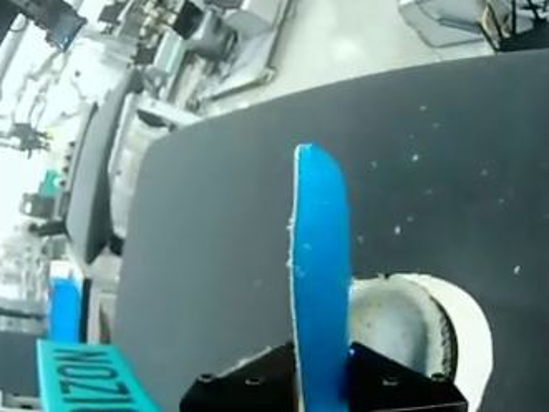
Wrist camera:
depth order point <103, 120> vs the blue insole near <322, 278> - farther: Point <103, 120>
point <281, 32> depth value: 175 cm
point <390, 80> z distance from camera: 22 cm
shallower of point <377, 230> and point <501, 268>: Point <501, 268>
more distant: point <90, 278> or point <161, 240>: Point <90, 278>
